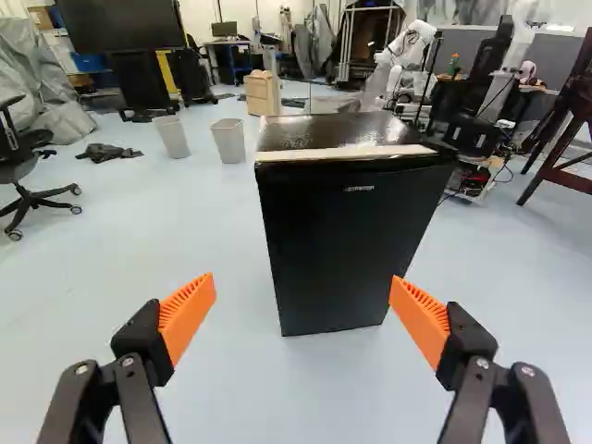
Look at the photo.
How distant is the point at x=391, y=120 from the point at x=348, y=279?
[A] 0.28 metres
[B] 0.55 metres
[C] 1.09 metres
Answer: [B]
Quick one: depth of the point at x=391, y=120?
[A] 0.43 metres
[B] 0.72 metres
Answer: [B]
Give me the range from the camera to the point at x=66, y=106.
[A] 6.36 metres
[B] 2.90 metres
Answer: [B]
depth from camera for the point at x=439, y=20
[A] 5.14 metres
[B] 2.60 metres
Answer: [B]
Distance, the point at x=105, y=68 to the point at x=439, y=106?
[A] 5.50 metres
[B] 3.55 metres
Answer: [A]
